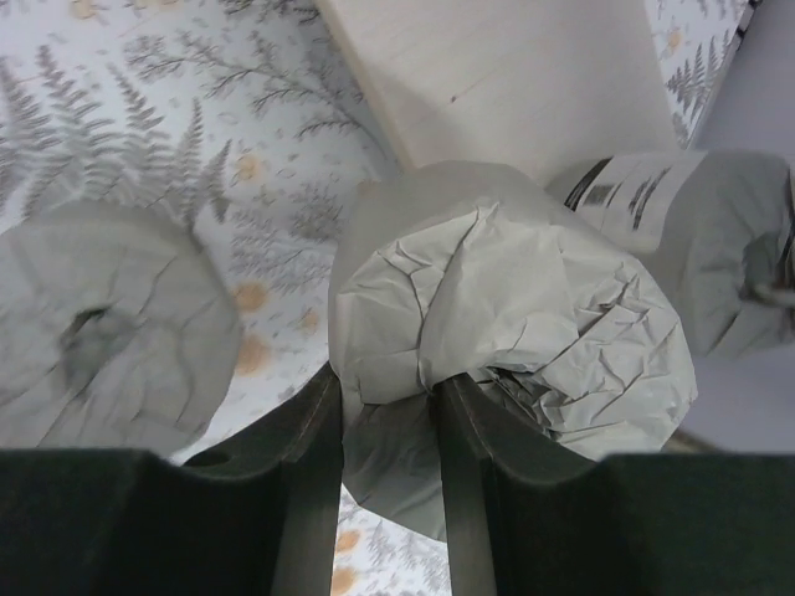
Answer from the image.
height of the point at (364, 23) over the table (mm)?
65 mm
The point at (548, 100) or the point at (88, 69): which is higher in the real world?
the point at (548, 100)
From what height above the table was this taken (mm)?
317 mm
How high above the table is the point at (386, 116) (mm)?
63 mm
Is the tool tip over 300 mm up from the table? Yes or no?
no
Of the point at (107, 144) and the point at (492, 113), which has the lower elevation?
the point at (107, 144)
